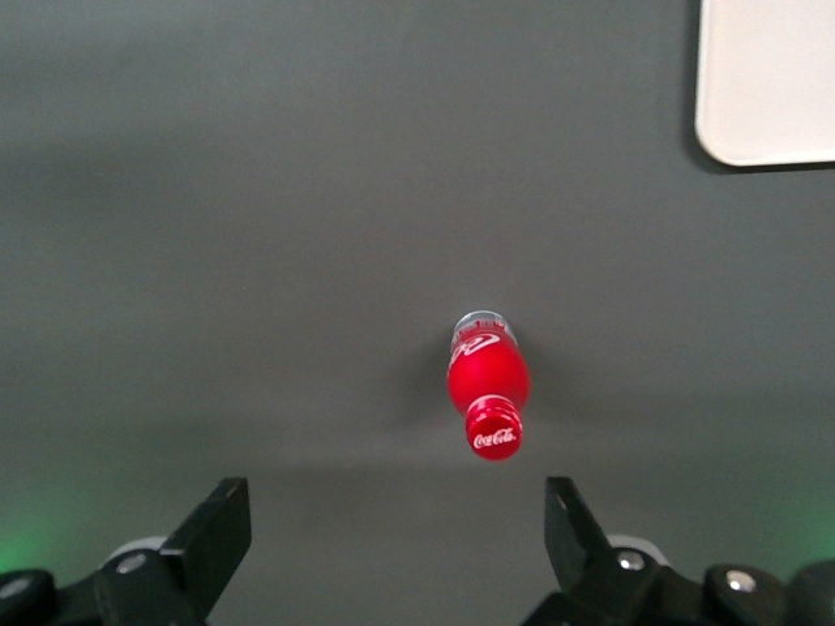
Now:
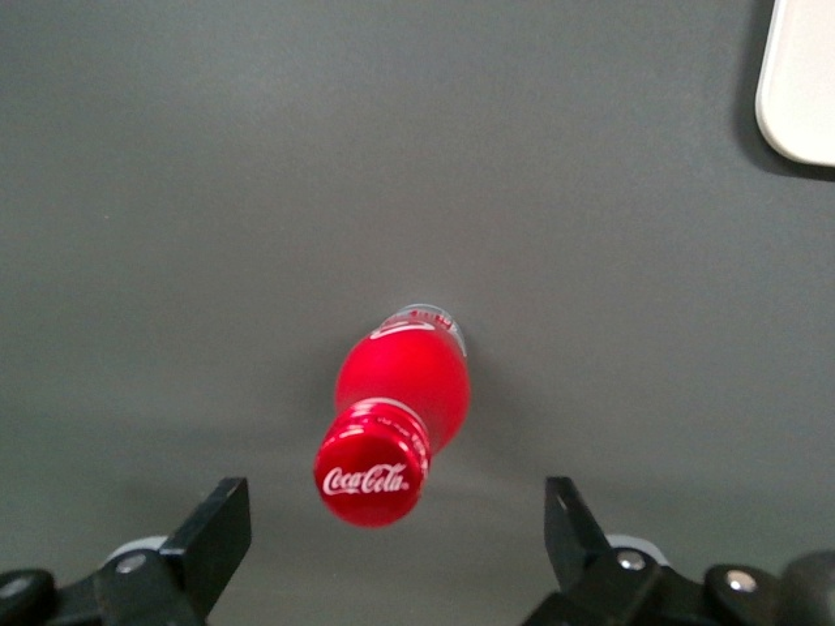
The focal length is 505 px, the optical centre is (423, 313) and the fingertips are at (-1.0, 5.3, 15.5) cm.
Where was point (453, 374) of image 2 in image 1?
[519, 368]
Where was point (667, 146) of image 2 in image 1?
[632, 158]
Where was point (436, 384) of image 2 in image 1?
[511, 377]
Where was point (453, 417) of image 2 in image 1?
[523, 393]
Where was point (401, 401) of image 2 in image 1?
[497, 393]
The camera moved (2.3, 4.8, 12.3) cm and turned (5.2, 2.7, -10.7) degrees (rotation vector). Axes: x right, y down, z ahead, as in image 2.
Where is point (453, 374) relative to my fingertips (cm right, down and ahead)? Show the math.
Same point in image 1: (519, 368)
Lens distortion: small
Corrected for the turn = (519, 368) rotated by (-5.2, -2.7, 10.7) degrees = (480, 429)
Parallax in y = 429 - 374 = 55 px
Pixels from centre = 429 - 313 = 116 px
Depth = (focal length * move down - pixels from centre * move ahead) / parallax = (505 * 4.8 - 116 * 12.3) / 55 = (2424 - 1426.8) / 55 = 997.2 / 55 = 18.1 cm
Right of the camera = (x - centre x) * depth / focal length = (453 - 423) * 18.1 / 505 = 1.1 cm
Down from the camera = (y - centre y) * depth / focal length = (374 - 313) * 18.1 / 505 = 2.2 cm
Offset = (right, down, depth) - fingertips = (1.1, 2.2, 18.1) - (-1.0, 5.3, 15.5) = (2.1, -3.1, 2.6) cm
Would closing now pinch that exact spot? no
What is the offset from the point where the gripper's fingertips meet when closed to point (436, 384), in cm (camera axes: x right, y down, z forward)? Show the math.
Same point in image 1: (511, 377)
Lens distortion: small
Corrected for the turn = (511, 377) rotated by (-5.2, -2.7, 10.7) degrees = (470, 437)
Parallax in y = 437 - 384 = 53 px
Pixels from centre = 437 - 313 = 124 px
Depth = (focal length * move down - pixels from centre * move ahead) / parallax = (505 * 4.8 - 124 * 12.3) / 53 = (2424 - 1525.2) / 53 = 898.8 / 53 = 17.0 cm
Right of the camera = (x - centre x) * depth / focal length = (436 - 423) * 17.0 / 505 = 0.4 cm
Down from the camera = (y - centre y) * depth / focal length = (384 - 313) * 17.0 / 505 = 2.4 cm
Offset = (right, down, depth) - fingertips = (0.4, 2.4, 17.0) - (-1.0, 5.3, 15.5) = (1.4, -2.9, 1.5) cm
Would closing now pinch that exact spot? no
